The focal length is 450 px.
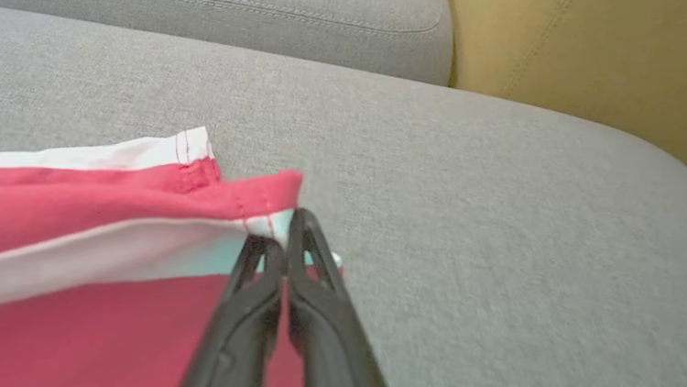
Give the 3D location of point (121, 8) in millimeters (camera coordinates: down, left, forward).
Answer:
(-185, 220, 421)

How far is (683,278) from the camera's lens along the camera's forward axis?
275 mm

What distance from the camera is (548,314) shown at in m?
0.231

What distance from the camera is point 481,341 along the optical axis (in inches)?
8.31

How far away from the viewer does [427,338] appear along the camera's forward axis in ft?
0.669

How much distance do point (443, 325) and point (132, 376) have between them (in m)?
0.133

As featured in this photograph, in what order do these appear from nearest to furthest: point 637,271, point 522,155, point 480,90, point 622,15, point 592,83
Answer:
point 637,271, point 522,155, point 622,15, point 592,83, point 480,90

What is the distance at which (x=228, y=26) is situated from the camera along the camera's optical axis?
0.442 meters

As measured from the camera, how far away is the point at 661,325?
24.7cm

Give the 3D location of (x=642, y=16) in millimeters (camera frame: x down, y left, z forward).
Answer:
(-147, -246, 402)

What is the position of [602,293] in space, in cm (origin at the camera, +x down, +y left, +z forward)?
(5.1, -13.1, 24.8)

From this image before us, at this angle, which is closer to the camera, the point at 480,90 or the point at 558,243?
the point at 558,243

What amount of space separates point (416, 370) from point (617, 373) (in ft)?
0.320

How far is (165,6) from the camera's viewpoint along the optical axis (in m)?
0.425

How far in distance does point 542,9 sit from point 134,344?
441 millimetres

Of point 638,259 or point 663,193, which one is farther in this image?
point 663,193

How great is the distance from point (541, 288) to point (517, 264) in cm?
1.5

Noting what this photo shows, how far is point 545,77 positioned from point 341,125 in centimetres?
27.2

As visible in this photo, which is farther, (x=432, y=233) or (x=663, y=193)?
(x=663, y=193)

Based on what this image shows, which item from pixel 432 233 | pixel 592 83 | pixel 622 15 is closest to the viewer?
pixel 432 233

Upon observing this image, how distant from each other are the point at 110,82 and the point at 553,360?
281 mm

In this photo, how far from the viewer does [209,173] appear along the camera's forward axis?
213 millimetres

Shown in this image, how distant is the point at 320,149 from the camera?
264 mm
